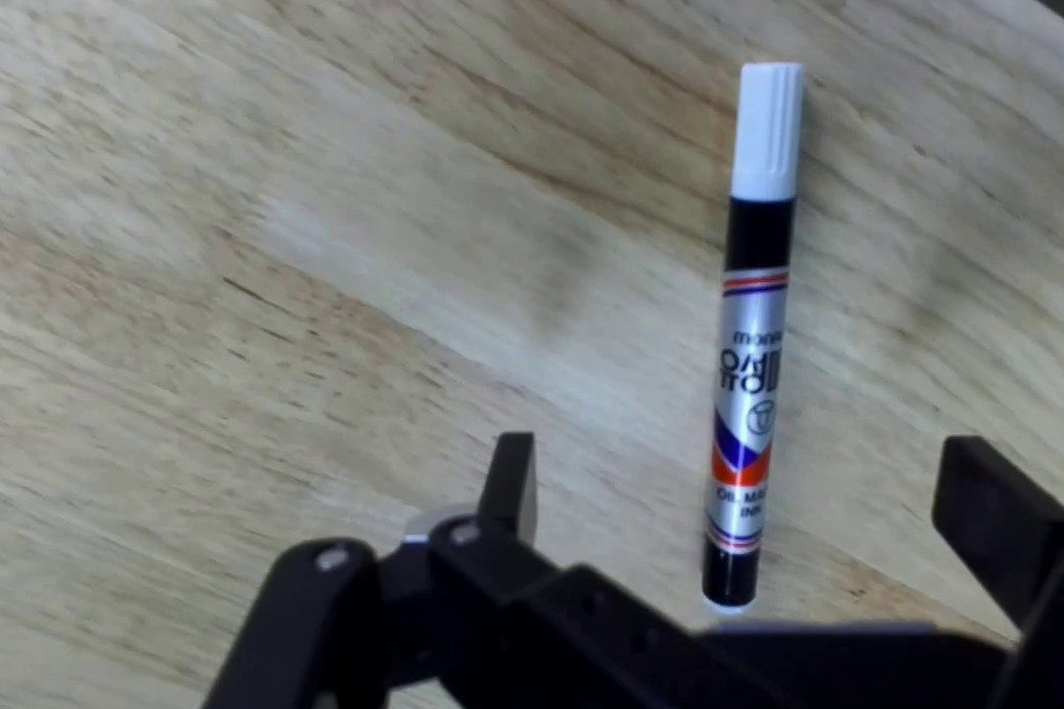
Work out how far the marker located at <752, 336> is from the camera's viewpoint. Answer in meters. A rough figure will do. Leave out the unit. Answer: 0.18
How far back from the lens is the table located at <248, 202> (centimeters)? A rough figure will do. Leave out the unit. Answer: 19
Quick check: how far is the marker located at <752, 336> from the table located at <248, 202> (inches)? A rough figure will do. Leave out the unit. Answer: 5
